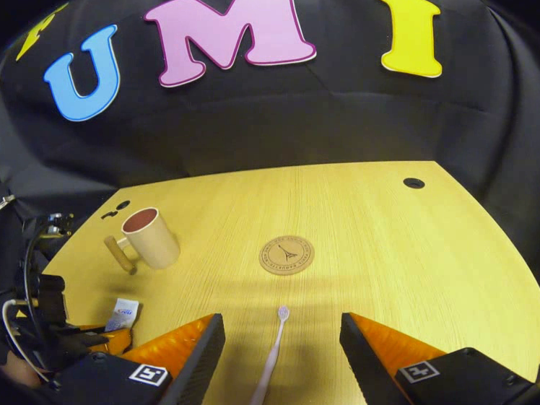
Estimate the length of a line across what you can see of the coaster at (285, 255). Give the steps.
Physical size: about 8.8 cm
Opposite edges: (259, 255), (312, 255)
Size in pixels = 312 - 259 = 53 px
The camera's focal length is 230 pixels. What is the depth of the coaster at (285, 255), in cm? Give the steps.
Distance from the camera = focal length * physical size / size in pixels = 230 * 8.8 / 53 = 38.2 cm
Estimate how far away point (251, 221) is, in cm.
46.6
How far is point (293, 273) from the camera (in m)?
0.340
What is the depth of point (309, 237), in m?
0.399
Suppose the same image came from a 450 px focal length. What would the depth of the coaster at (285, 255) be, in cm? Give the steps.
Distance from the camera = focal length * physical size / size in pixels = 450 * 8.8 / 53 = 74.7 cm
